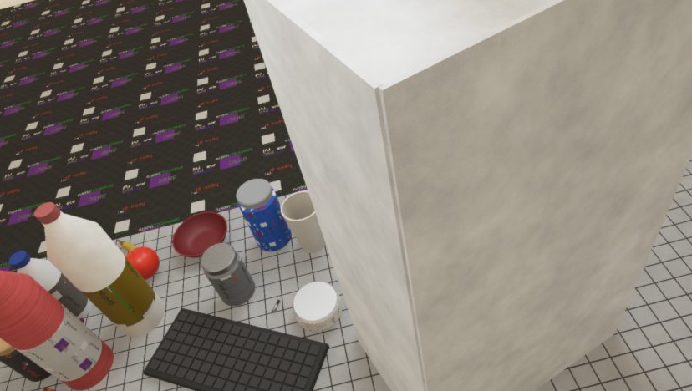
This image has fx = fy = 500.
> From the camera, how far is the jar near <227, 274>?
It's about 86.7 cm away.
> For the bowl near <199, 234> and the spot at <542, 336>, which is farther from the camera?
The bowl near <199, 234>, I'd say.
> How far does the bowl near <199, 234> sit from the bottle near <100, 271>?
Close to 29.0 cm.
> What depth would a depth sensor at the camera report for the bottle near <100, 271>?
About 79.9 cm from the camera.
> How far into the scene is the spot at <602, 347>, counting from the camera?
Estimated at 76.7 cm.
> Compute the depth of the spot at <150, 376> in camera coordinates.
Somewhere near 86.2 cm.
